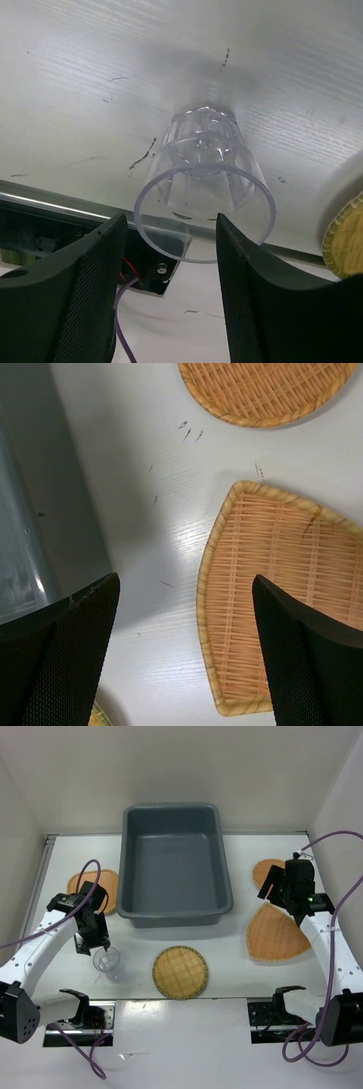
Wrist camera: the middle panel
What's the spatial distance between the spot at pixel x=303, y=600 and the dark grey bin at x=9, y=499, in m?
0.268 m
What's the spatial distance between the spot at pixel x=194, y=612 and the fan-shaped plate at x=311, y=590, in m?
0.127 m
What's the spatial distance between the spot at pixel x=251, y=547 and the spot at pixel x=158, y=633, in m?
0.151 m
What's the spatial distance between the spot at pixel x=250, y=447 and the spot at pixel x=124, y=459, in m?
0.141 m
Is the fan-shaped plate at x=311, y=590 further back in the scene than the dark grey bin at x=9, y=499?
yes
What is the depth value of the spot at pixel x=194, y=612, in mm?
335 mm
